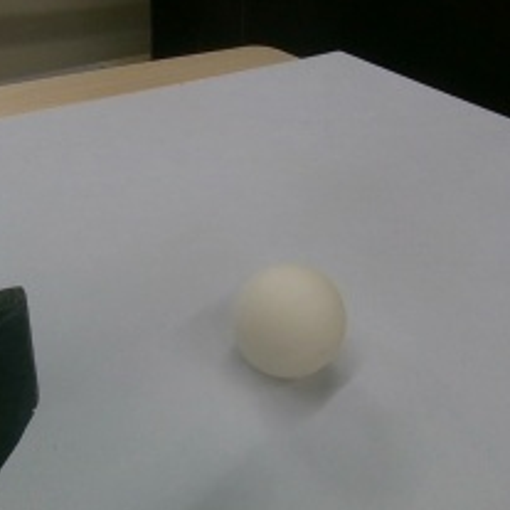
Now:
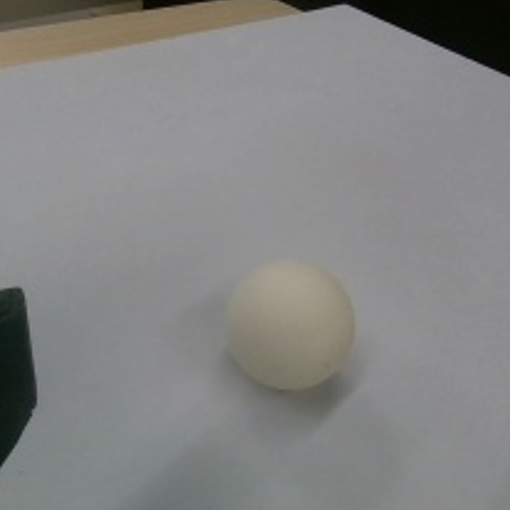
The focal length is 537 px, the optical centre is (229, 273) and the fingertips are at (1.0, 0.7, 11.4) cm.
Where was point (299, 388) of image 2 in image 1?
[300, 375]
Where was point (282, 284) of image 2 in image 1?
[281, 285]
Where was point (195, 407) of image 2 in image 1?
[200, 401]
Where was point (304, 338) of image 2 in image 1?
[302, 331]
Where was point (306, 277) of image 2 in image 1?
[305, 279]
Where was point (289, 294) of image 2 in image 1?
[288, 293]
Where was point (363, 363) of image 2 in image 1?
[359, 358]
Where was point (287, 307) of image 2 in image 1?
[285, 301]
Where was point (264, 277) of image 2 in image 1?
[265, 279]
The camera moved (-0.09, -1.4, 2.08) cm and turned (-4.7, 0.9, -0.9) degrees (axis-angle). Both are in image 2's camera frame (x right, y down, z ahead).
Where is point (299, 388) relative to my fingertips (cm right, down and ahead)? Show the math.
Same point in image 1: (300, 375)
Lens distortion: small
With the camera's turn undone = (300, 375) rotated by (4.7, -0.9, 0.9) degrees = (289, 331)
Disparity in y = 331 - 388 = -57 px
Pixels from centre = 331 - 273 = 58 px
Depth = (focal length * move down - pixels from centre * move ahead) / disparity = (537 * (-1.4) - 58 * 2.08) / (-57) = (-751.8 - 120.64) / (-57) = -872.44 / (-57) = 15.3 cm
Right of the camera = (x - centre x) * depth / focal length = (299 - 229) * 15.3 / 537 = 2.0 cm
Down from the camera = (y - centre y) * depth / focal length = (388 - 273) * 15.3 / 537 = 3.3 cm
From the fingertips = (right, down, depth) - fingertips = (2.0, 3.3, 15.3) - (1.0, 0.7, 11.4) = (1.0, 2.6, 3.9) cm
Between the fingers? no
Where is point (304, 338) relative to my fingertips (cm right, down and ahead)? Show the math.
Same point in image 1: (302, 331)
Lens distortion: small
With the camera's turn undone = (302, 331) rotated by (4.7, -0.9, 0.9) degrees = (292, 288)
Disparity in y = 288 - 338 = -50 px
Pixels from centre = 288 - 273 = 15 px
Depth = (focal length * move down - pixels from centre * move ahead) / disparity = (537 * (-1.4) - 15 * 2.08) / (-50) = (-751.8 - 31.2) / (-50) = -783 / (-50) = 15.7 cm
Right of the camera = (x - centre x) * depth / focal length = (304 - 229) * 15.7 / 537 = 2.2 cm
Down from the camera = (y - centre y) * depth / focal length = (338 - 273) * 15.7 / 537 = 1.9 cm
From the fingertips = (right, down, depth) - fingertips = (2.2, 1.9, 15.7) - (1.0, 0.7, 11.4) = (1.2, 1.2, 4.3) cm
Between the fingers? no
